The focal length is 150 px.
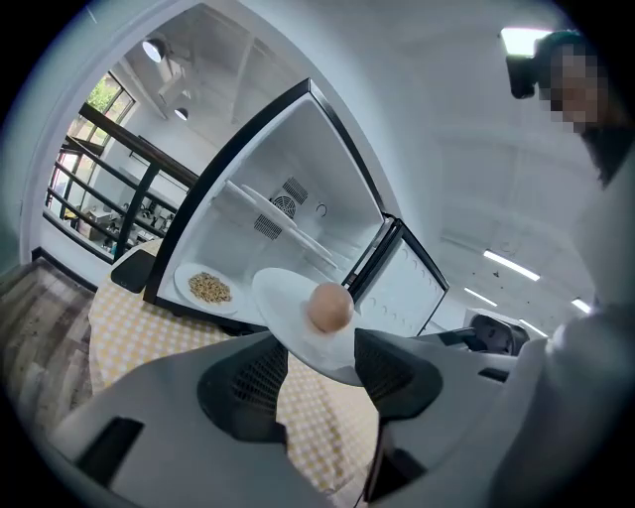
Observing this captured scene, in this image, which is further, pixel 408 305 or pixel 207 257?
pixel 408 305

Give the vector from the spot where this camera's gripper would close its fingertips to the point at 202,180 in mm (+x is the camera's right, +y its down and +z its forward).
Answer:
(-164, -155, 50)

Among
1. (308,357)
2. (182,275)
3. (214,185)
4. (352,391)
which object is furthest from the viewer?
(352,391)

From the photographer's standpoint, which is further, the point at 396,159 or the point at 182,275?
the point at 396,159

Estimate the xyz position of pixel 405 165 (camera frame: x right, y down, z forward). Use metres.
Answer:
(1.131, -1.180, 1.630)

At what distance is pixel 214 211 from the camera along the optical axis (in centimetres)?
34.2

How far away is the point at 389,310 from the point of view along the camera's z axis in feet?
1.48

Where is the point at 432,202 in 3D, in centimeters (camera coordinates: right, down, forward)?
(220.6, -102.1, 243.0)

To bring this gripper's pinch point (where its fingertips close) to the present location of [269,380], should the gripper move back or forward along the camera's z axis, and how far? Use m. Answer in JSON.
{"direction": "back", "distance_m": 0.043}

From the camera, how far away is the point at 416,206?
2.14 metres

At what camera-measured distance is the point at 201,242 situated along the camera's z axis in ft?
1.14

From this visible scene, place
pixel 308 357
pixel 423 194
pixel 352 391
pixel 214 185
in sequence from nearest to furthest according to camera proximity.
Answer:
pixel 308 357 → pixel 214 185 → pixel 352 391 → pixel 423 194

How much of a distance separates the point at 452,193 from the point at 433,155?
1004mm

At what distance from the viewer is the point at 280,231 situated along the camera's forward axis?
484 millimetres

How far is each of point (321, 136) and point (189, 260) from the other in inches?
16.26

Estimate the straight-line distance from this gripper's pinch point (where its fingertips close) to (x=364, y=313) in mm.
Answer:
356

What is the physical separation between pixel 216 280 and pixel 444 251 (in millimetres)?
5200

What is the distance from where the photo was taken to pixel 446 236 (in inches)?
131.48

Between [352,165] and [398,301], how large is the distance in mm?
429

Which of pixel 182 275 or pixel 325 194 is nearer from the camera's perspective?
pixel 182 275

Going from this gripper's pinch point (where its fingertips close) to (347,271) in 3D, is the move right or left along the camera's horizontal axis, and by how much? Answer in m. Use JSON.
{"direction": "right", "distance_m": 0.076}

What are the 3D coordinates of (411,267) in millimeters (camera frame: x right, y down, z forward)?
(303, 40, 445)

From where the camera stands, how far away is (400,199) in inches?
71.31

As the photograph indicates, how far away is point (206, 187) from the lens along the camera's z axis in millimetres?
166

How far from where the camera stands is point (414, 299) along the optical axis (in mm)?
473

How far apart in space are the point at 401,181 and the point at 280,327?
2191mm

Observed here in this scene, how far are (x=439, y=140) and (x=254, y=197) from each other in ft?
10.51
